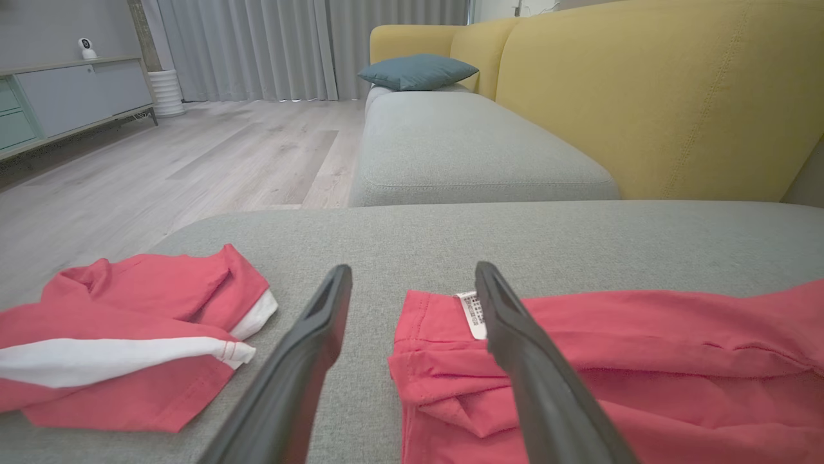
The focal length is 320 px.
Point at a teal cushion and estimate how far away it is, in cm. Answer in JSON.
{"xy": [425, 71], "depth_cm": 154.5}
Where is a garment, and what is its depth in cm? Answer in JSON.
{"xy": [696, 363], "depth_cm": 17.9}
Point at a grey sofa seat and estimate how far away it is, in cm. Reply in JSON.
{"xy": [568, 247], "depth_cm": 33.0}
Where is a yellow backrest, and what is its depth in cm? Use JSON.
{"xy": [673, 84], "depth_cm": 55.5}
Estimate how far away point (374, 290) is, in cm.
27.7
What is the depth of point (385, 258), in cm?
31.7
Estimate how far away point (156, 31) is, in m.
2.849
